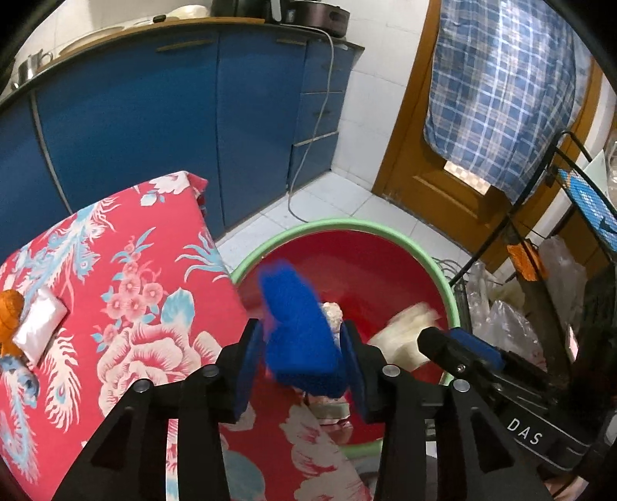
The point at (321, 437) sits 4.7 in from the camera.
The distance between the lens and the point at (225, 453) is 4.1 in.
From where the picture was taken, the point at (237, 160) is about 29.0 in away.
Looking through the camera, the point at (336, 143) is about 47.4 in away.
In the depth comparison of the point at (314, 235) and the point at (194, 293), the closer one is the point at (194, 293).
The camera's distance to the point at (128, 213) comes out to 8.4 in.
